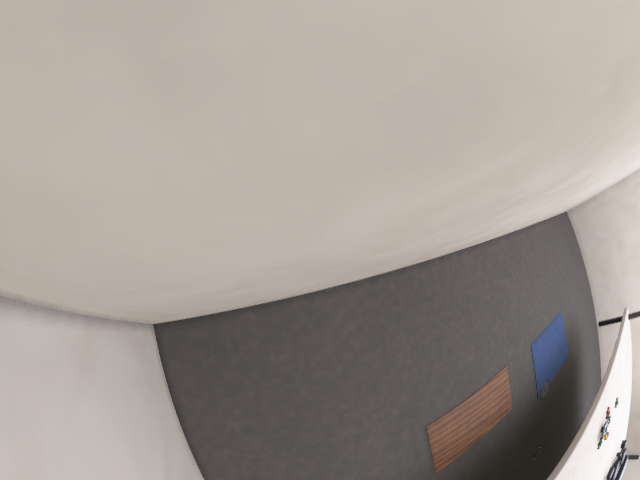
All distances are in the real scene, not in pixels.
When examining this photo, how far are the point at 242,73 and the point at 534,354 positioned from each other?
8.089 ft

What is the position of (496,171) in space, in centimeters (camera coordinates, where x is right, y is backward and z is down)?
(23.9, -28.6, -9.3)

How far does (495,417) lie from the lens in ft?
3.90

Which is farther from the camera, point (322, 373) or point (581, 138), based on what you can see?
point (322, 373)

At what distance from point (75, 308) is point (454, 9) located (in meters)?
0.69

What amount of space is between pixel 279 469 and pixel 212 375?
55.1 centimetres

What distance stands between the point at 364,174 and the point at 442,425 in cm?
156.8

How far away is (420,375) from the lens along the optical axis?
1.18 metres

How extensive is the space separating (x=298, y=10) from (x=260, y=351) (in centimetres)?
114.5

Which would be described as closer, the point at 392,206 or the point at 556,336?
the point at 392,206

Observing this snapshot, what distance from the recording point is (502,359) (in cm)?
136.0

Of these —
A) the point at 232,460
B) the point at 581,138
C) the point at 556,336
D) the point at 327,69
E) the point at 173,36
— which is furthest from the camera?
the point at 556,336

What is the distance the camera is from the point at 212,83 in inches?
3.53

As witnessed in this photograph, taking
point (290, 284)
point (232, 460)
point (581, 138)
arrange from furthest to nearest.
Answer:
point (232, 460) → point (290, 284) → point (581, 138)

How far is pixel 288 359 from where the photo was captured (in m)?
1.05

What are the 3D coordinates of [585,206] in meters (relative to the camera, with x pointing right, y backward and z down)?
(3.630, -2.183, -0.458)

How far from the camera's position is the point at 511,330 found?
1.46 meters

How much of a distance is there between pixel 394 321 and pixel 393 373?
0.893 feet

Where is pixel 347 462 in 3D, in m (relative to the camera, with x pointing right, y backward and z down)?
(0.134, -0.928, 1.081)

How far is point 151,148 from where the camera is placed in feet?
0.36

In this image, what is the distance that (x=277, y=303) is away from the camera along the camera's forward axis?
3.691ft

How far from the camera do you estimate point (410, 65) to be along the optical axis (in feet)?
0.34
